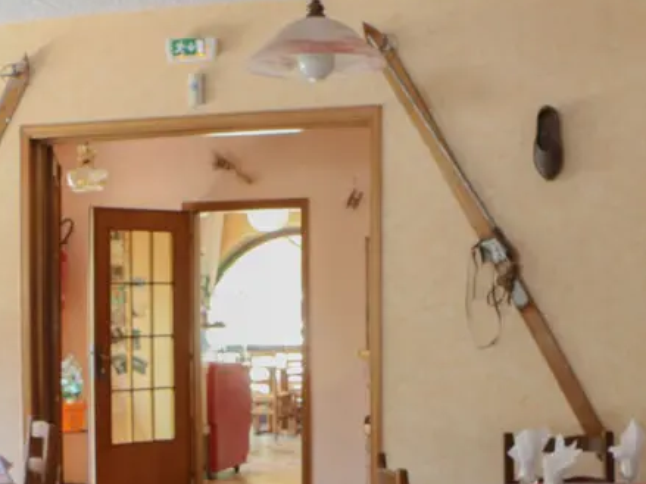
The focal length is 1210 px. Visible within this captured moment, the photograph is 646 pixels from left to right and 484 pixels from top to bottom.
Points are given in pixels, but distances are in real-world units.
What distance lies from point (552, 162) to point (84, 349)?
16.6ft

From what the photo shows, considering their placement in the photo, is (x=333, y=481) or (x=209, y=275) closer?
(x=333, y=481)

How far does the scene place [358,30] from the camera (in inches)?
214

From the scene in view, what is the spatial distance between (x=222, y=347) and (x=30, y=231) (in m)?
8.49

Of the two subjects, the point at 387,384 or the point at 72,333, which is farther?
the point at 72,333

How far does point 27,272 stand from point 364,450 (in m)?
3.17

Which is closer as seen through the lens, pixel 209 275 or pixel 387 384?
pixel 387 384

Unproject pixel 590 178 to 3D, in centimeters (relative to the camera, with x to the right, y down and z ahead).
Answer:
(115, -27, 523)

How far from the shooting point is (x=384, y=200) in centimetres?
546

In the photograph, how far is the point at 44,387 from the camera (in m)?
6.00

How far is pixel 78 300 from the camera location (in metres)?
9.19

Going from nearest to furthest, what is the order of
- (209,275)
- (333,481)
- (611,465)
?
(611,465) < (333,481) < (209,275)

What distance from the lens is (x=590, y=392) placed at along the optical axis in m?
5.19

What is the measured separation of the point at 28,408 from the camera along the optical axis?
5885mm

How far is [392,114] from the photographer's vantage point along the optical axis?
5432mm

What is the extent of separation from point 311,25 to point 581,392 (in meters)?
2.16

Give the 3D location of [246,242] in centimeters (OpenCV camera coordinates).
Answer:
(-88, 0, 1393)

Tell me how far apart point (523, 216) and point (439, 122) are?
1.82 ft

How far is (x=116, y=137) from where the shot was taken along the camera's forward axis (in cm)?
588

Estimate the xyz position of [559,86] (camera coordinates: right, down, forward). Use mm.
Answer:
(1017, -667, 5273)

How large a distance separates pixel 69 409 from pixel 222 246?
201 inches

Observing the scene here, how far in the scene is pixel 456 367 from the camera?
5.34 m

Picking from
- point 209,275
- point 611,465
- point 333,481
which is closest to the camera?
point 611,465
